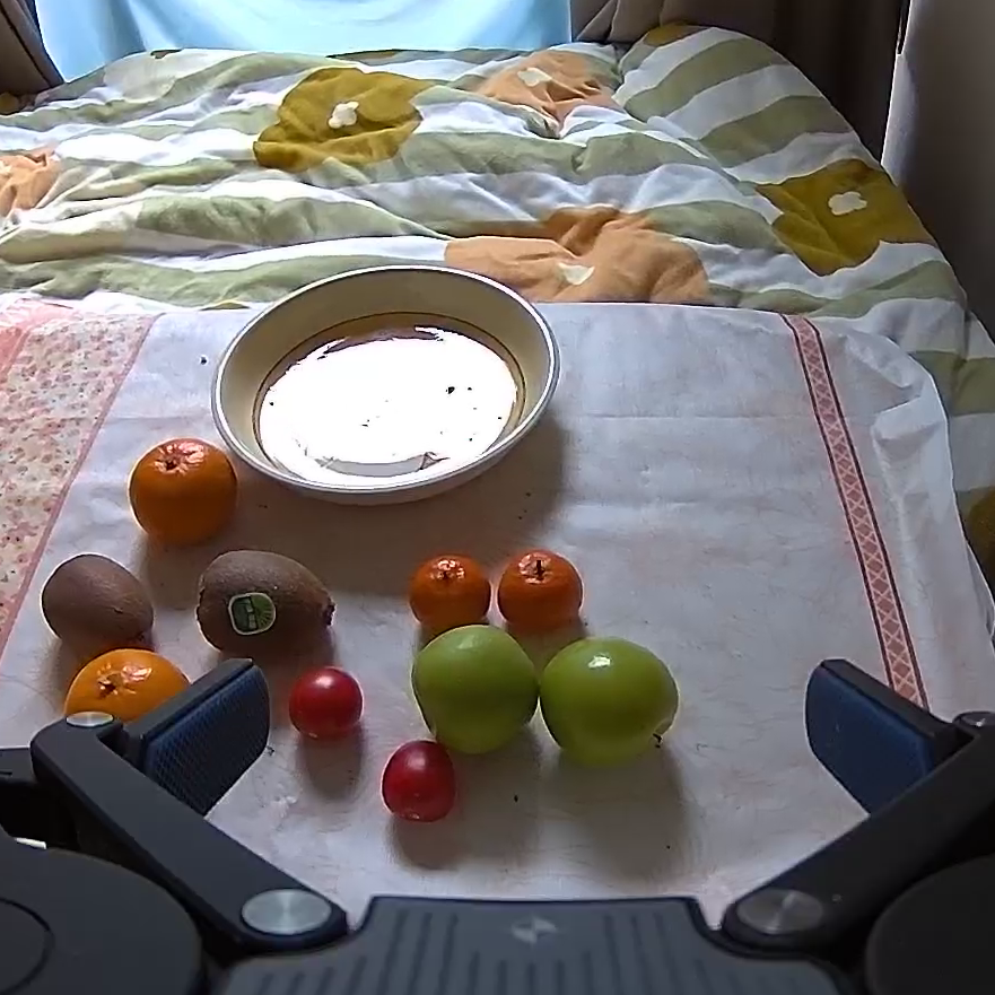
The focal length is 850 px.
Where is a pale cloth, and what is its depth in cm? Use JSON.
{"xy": [678, 470], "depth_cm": 46.7}
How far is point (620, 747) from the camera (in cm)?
32.1
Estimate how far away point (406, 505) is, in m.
0.449
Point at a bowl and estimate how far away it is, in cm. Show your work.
Location: (390, 383)
Edges: (212, 383), (556, 383)
Size in pixels = 556 − 212 = 344 px
Physical size ≈ 20.1 cm
Depth = focal length × physical size ÷ size in pixels = 850 × 20.1 ÷ 344 = 49.7 cm
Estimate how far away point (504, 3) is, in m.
1.509
